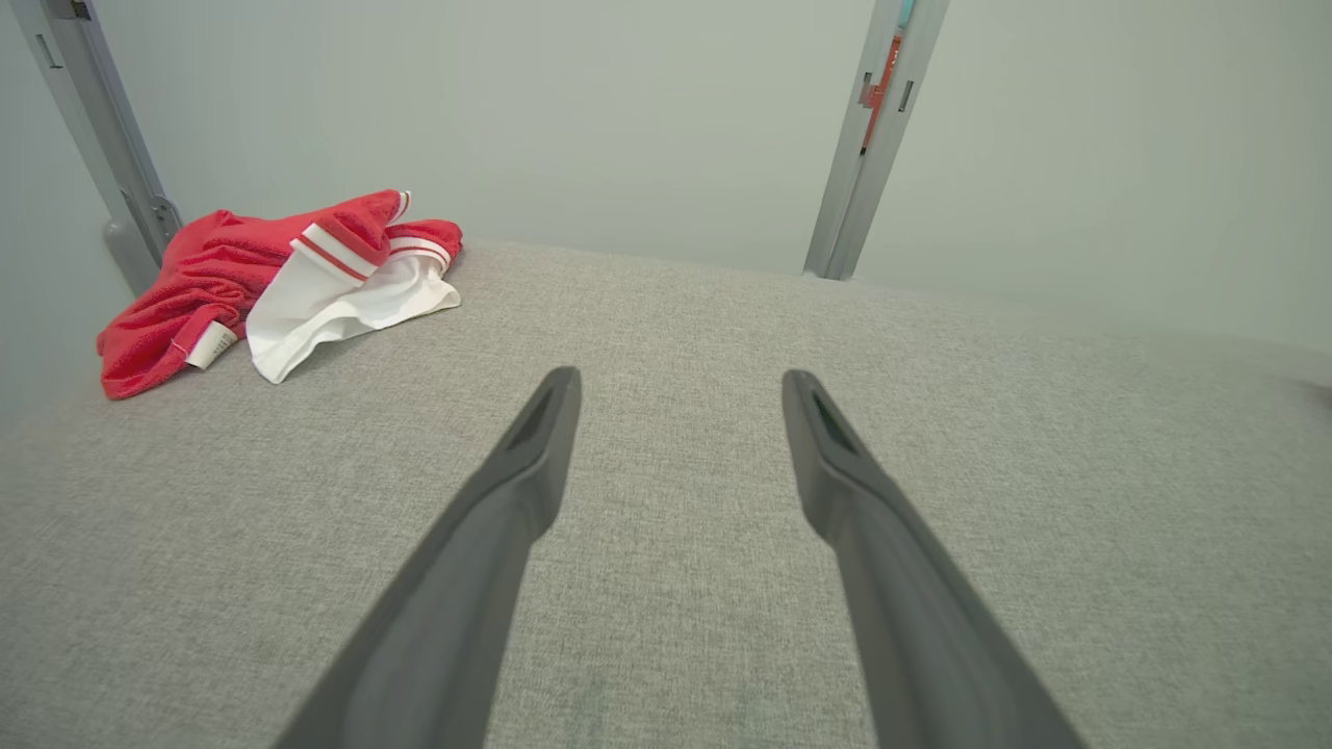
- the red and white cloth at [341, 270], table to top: 6.0 cm
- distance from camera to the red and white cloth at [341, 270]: 27.7 cm
